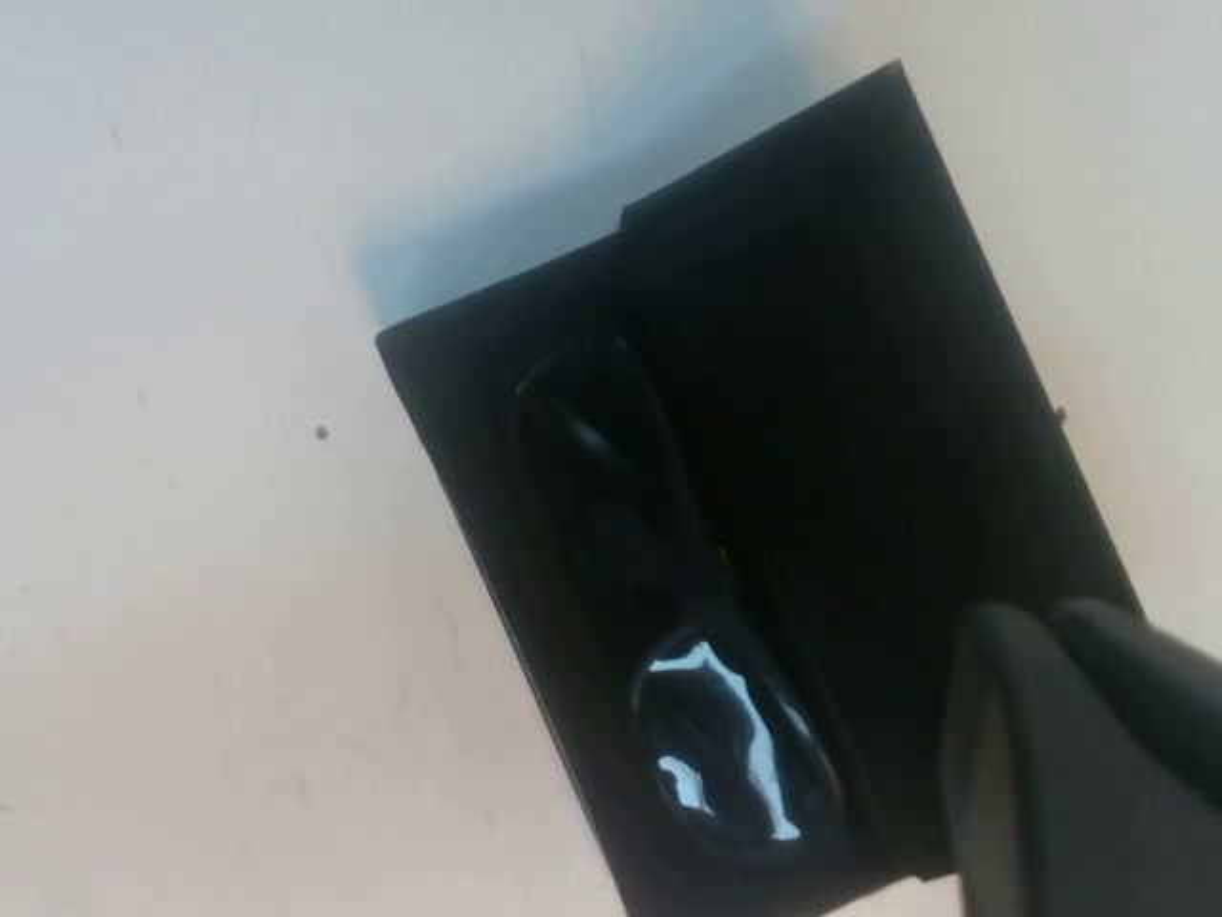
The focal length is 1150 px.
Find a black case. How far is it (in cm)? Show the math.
Position in the image: (804, 297)
Endpoints: (637, 204), (936, 873)
Span in pixels = √((936 - 637)² + (873 - 204)²) = 733 px
Actual span ≈ 17.0 cm
Depth = focal length × actual span / span in pixels = 1150 × 17.0 / 733 = 26.7 cm
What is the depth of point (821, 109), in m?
0.26
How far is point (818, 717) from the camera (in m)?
0.27
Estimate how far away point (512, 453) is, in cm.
27.4
